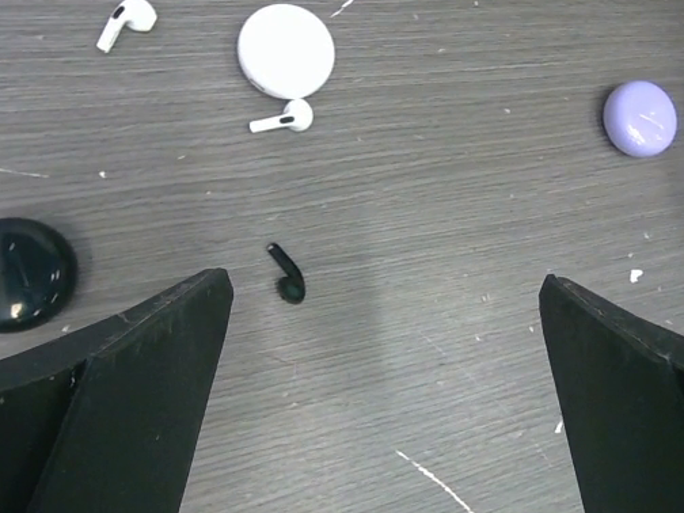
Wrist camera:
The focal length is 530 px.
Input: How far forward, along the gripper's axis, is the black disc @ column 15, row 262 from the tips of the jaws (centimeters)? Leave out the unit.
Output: 4.4
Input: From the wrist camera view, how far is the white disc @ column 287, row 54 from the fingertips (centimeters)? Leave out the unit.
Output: 16.5
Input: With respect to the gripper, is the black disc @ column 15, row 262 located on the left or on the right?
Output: left
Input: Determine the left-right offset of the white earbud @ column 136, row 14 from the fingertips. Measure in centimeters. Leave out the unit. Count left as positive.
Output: +12.2
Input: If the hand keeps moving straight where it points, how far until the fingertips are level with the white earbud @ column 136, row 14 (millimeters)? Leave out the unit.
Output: 159
